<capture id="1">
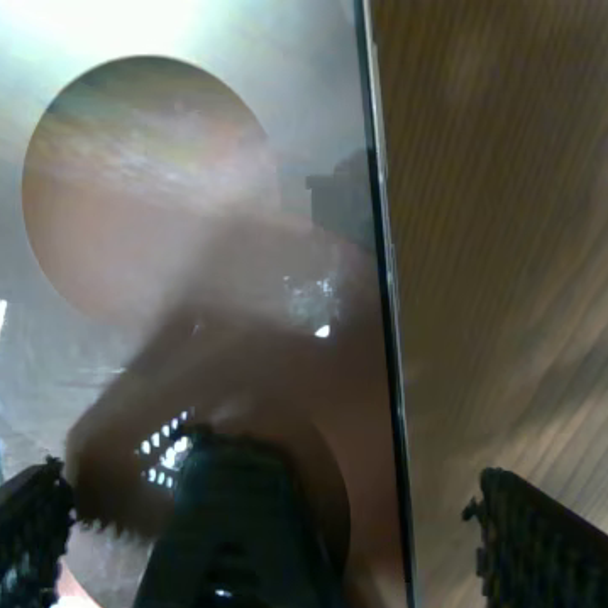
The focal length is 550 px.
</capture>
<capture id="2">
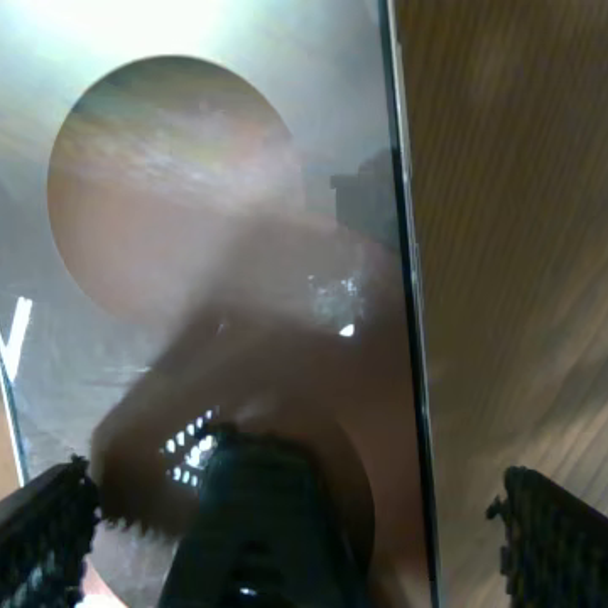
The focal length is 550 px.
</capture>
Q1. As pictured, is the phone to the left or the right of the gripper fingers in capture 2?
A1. Left.

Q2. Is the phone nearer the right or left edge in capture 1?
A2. Left.

